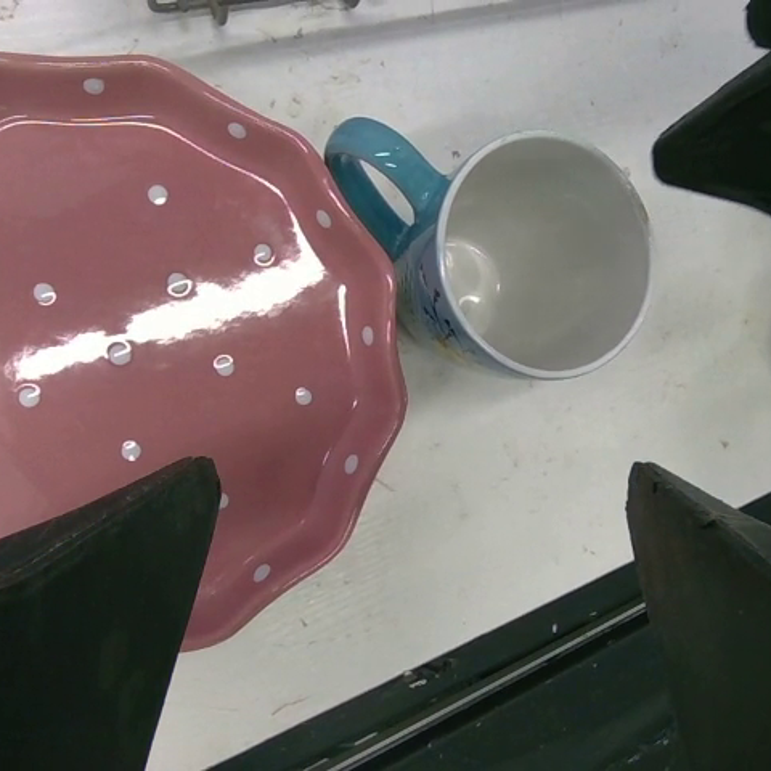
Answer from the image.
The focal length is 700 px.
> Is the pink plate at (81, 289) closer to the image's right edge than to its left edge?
no
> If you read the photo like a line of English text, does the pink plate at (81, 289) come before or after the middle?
before
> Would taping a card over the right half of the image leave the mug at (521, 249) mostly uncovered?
no
